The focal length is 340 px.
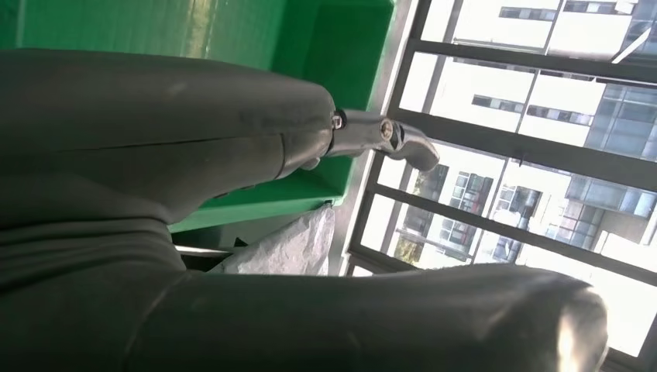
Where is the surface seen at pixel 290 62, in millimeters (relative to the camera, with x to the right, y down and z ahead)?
(-56, -172, 452)

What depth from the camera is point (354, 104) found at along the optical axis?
45.1 cm

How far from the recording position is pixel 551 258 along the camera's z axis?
6.329 feet

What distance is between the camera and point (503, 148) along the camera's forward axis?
2.04 meters

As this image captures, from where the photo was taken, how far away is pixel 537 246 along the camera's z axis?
196.0 cm

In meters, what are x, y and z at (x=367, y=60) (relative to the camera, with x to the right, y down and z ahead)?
(0.049, -0.173, 0.447)

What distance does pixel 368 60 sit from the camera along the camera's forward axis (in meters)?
0.45

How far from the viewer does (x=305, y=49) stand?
18.59 inches

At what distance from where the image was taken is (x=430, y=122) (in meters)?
2.21

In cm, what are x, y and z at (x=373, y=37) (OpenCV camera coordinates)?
(5.6, -20.2, 44.4)

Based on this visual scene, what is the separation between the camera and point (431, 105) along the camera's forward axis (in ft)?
7.36

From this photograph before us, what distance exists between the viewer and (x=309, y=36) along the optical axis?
47.3cm
